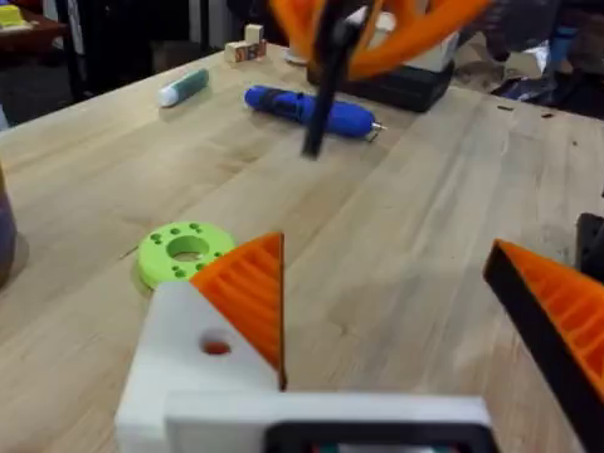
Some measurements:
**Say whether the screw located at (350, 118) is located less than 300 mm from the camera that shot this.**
Nope

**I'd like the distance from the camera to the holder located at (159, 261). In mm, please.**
390 mm

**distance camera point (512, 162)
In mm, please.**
677 mm

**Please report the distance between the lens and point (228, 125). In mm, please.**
685 mm

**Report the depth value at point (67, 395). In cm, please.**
30.2 cm

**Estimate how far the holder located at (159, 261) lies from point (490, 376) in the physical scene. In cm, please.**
28.3 cm

